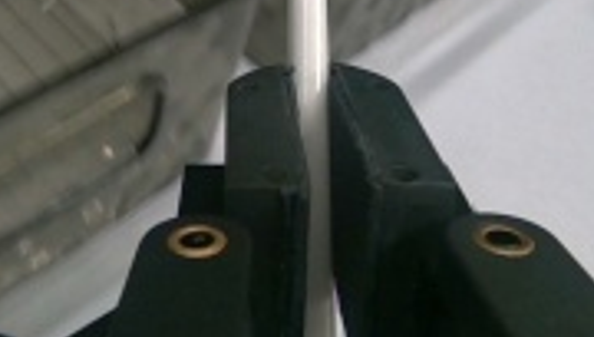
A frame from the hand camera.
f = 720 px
Compute the norm of the vector from pixel 516,117 to pixel 84,21. I need it in mm. 162
how far away is pixel 113,223 from the camera in this shot
I need it in mm. 206
Camera-to-pixel 542,51 range? I need it in mm. 303
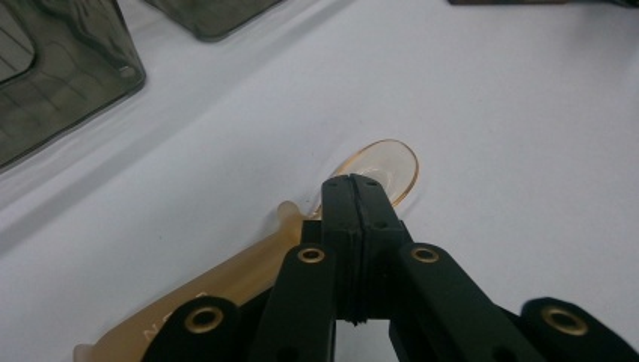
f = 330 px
Compute the norm of the vector from pixel 391,18 to the translucent amber plastic spoon at 377,166. I need it in mm. 115
how far away is the translucent amber plastic spoon at 377,166 from the camera in this shot
I need it in mm. 153
Camera-to-pixel 493,225 range? I need it in mm. 145
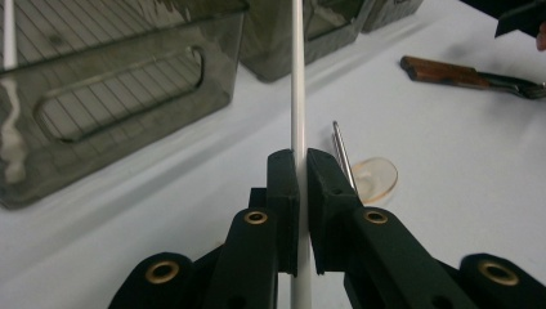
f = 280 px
Compute the norm of the vector from pixel 173,68 to pixel 316,32. I need it in mm. 125
how far away is pixel 316,32 from the camera in this shot
I need it in mm. 244
Camera-to-pixel 30,151 range? I need it in mm. 123
